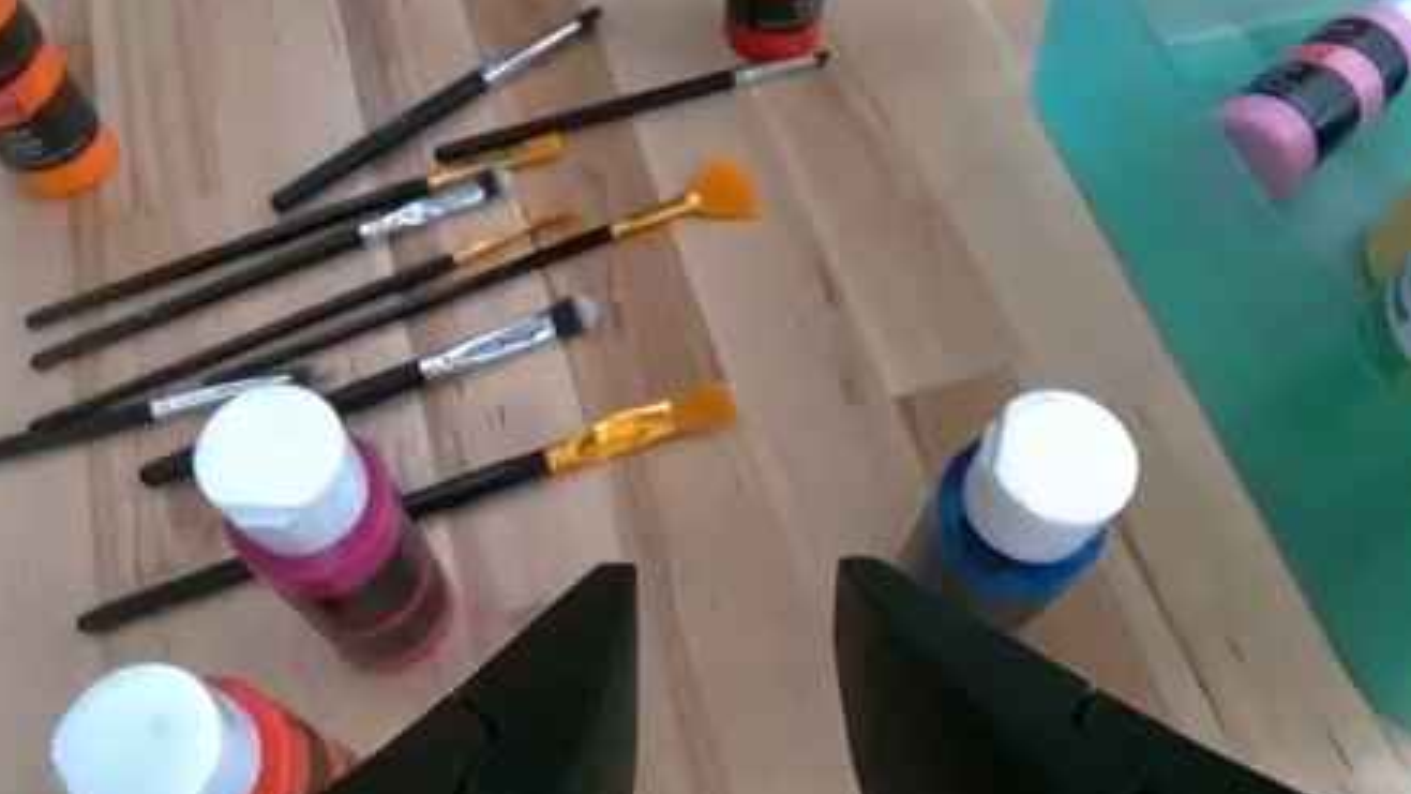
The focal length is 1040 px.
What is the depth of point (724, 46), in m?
0.368
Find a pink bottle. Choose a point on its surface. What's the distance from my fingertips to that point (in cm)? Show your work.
Where the fingertips would meet: at (754, 596), depth ≈ 10.9 cm
Pink bottle: at (1345, 75), depth ≈ 31.3 cm
Forward = object depth - fingertip depth = 31.3 - 10.9 = 20.4 cm
Right of the fingertips ≈ 19.9 cm
Down from the fingertips ≈ -12.3 cm
Straight-line distance = √(forward² + right² + down²) = √(20.4² + 19.9² + (-12.3)²) = 31.0 cm
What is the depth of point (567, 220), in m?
0.333
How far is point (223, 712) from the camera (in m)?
0.171
